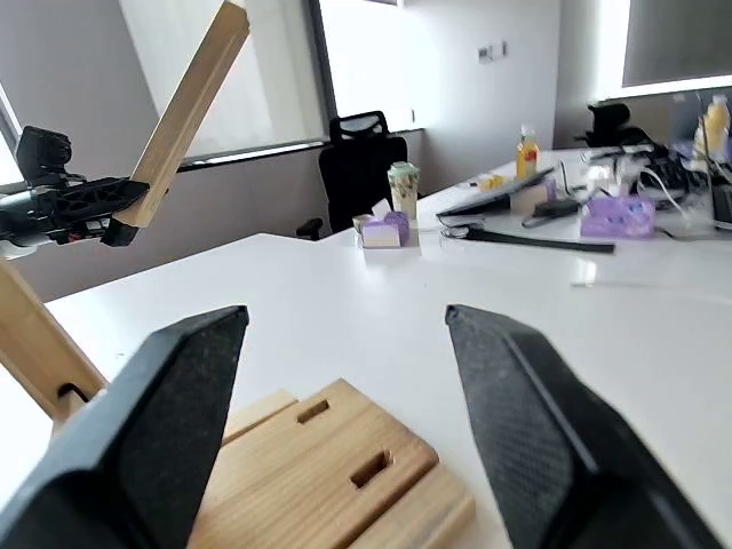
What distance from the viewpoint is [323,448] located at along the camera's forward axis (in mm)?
276

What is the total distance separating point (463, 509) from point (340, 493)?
8.2 centimetres

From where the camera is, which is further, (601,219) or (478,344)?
(601,219)

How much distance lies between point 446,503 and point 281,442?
137mm

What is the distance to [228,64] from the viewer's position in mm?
311

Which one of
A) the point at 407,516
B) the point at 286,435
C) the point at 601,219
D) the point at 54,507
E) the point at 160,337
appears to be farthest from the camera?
the point at 601,219

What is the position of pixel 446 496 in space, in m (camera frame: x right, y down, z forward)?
(0.058, 0.134, 0.230)

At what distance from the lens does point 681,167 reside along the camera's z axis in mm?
767

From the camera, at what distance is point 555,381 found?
0.06 meters

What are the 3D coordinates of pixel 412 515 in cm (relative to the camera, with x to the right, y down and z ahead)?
(3.4, 14.1, 22.3)

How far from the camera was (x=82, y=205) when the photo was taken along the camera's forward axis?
0.30 m

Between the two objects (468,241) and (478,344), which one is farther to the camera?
(468,241)

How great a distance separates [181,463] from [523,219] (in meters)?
0.88

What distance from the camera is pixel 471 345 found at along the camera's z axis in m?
0.09

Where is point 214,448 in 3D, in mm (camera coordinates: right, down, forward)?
(-34, 36, 81)

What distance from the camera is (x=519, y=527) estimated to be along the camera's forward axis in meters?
0.07

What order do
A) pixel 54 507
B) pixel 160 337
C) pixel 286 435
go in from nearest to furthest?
pixel 54 507, pixel 160 337, pixel 286 435

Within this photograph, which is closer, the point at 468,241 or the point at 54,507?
the point at 54,507

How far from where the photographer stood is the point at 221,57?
0.30m

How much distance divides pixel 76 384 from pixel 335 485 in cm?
20.3

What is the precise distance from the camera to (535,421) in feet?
0.20

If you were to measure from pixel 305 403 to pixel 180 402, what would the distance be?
10.61 inches
